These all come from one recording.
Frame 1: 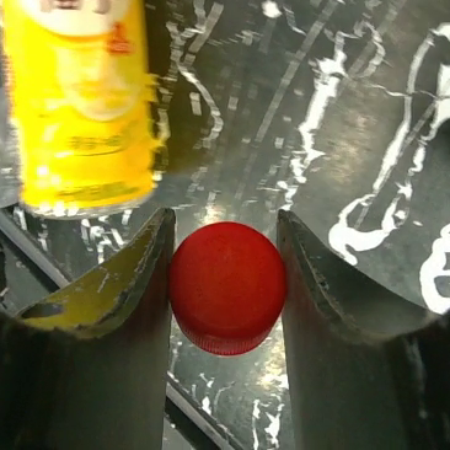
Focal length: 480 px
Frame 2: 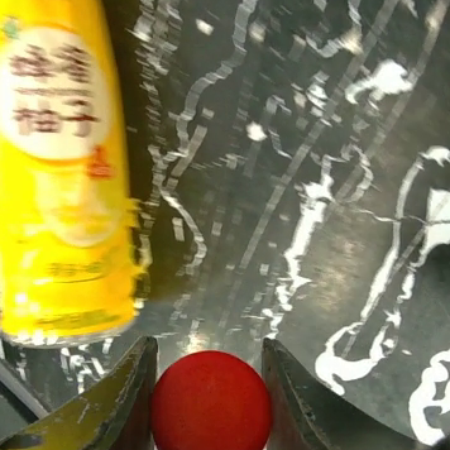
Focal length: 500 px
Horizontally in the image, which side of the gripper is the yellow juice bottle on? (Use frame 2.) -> left
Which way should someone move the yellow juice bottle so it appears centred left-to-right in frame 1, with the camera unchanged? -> right
